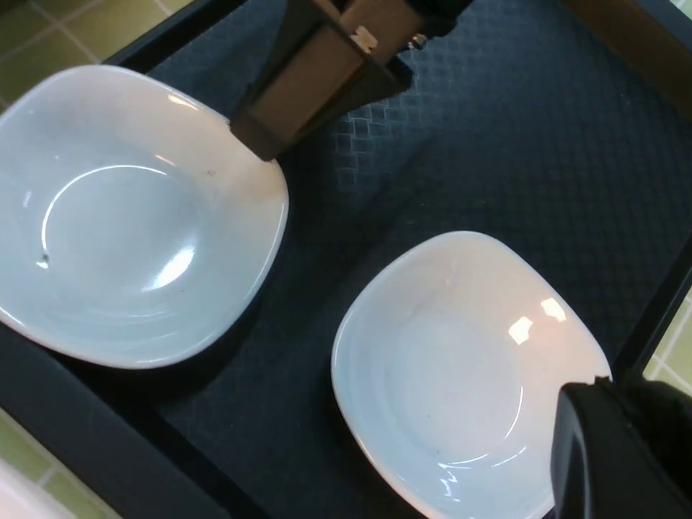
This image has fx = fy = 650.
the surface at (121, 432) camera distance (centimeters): 25.1
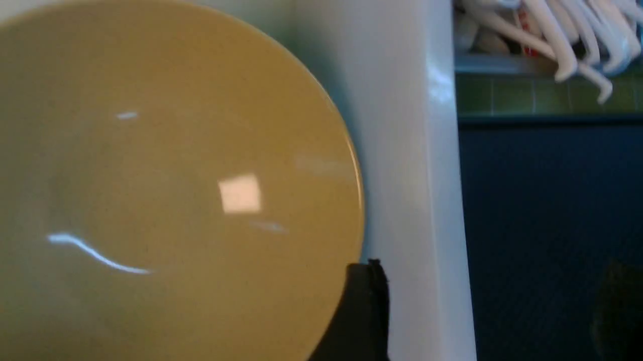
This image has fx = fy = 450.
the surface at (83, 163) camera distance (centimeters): 26.6
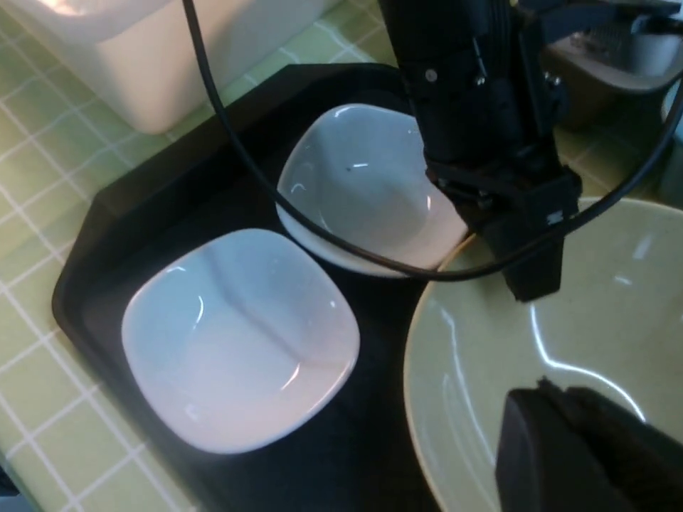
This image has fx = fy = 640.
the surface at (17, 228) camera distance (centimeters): 44.1
